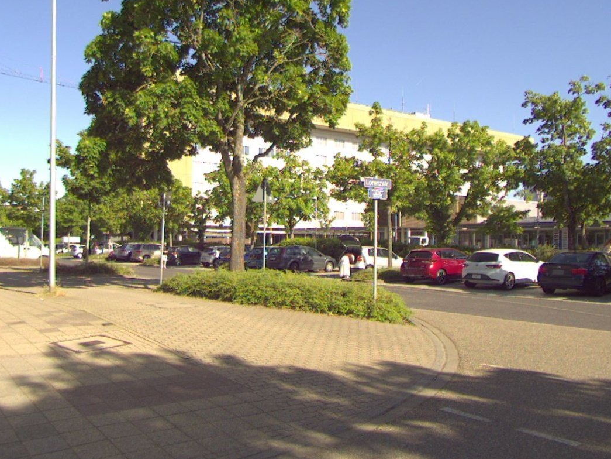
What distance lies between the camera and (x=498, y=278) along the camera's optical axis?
73.2ft

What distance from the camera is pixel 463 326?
10.8 metres

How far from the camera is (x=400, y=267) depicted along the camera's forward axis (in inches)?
995

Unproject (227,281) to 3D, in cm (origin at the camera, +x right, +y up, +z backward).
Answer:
(-180, -115, -1305)

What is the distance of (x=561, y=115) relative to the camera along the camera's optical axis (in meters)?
32.6

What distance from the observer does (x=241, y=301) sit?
11.9 meters

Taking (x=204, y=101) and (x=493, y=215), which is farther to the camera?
(x=493, y=215)

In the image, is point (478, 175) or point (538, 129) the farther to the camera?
point (478, 175)

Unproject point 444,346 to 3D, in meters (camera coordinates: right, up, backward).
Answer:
(1.97, -1.64, -8.75)

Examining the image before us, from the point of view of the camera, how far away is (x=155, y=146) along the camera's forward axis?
15.3 meters

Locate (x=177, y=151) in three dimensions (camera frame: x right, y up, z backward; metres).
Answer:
(-3.73, 2.18, -16.34)

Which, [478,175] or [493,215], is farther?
[493,215]

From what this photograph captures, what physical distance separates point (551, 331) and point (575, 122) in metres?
24.8

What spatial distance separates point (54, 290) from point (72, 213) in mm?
57570

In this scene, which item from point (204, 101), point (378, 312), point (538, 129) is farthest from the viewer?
point (538, 129)

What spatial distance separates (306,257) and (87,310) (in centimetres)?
2327

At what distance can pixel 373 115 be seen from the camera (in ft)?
89.2

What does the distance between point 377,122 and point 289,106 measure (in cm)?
1250

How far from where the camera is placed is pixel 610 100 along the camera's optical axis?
27.6m

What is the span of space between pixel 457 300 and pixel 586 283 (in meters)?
6.96

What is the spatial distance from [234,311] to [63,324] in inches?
125

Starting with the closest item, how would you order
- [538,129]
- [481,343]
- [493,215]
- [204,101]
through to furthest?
[481,343], [204,101], [538,129], [493,215]

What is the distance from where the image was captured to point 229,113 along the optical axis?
14.8 m
